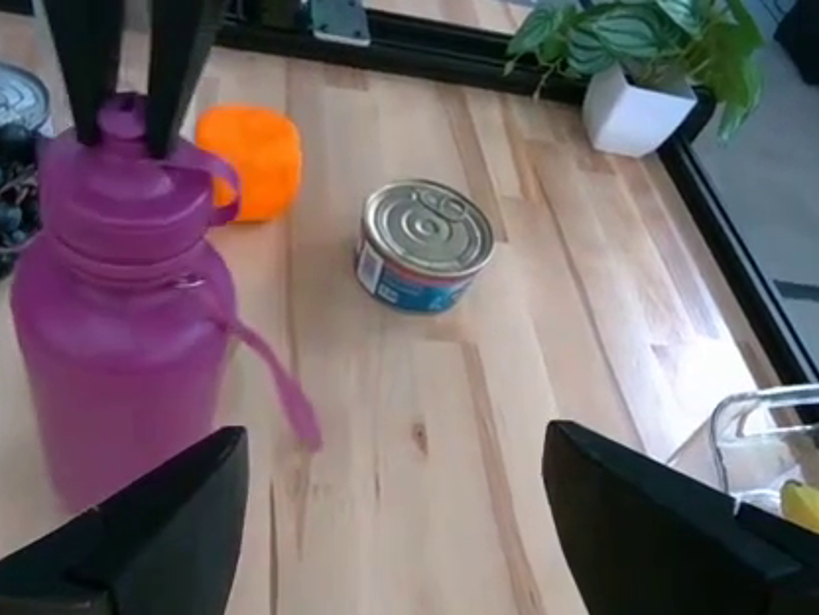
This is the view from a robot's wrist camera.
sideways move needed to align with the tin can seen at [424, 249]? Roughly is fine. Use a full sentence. The arm's lateral step to align the jaws with the tin can seen at [424, 249] is 3 centimeters right.
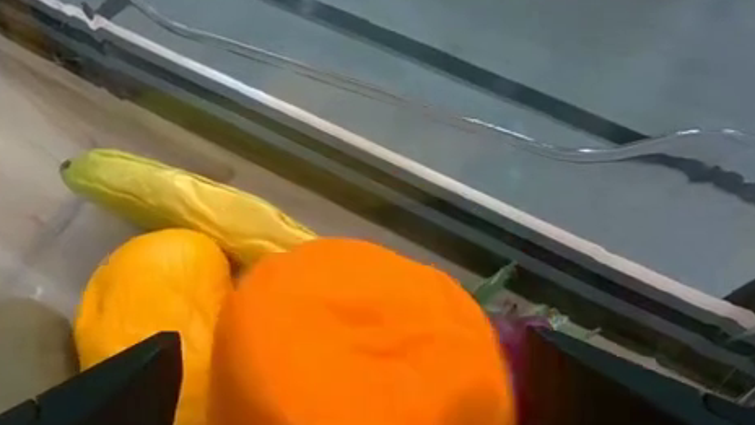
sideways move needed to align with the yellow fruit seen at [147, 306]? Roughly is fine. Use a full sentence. The arm's lateral step to align the jaws with the yellow fruit seen at [147, 306] is 6 centimeters left.
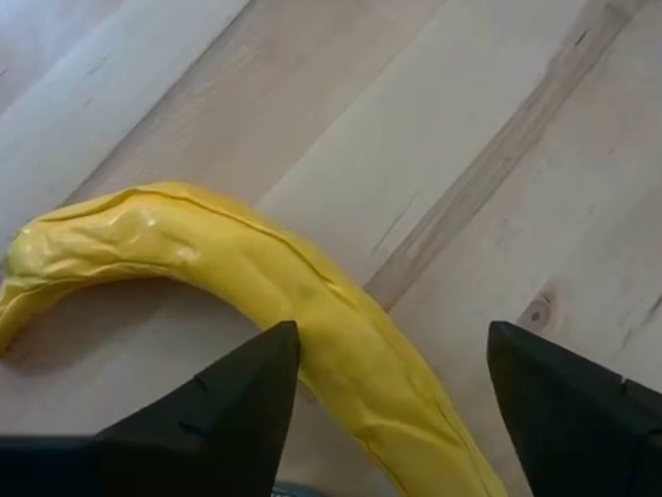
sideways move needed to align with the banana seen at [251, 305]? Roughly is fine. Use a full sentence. The arm's lateral step to align the jaws with the banana seen at [251, 305] is 4 centimeters left.
